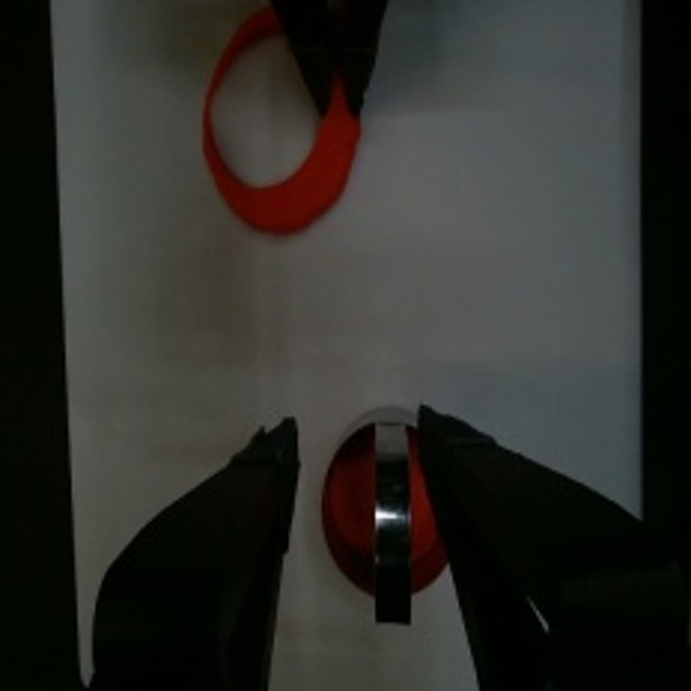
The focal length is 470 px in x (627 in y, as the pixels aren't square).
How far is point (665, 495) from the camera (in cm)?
19.9
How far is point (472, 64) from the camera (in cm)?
19.7
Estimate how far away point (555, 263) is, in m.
0.20
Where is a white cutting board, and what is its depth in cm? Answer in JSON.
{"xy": [478, 260], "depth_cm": 19.9}
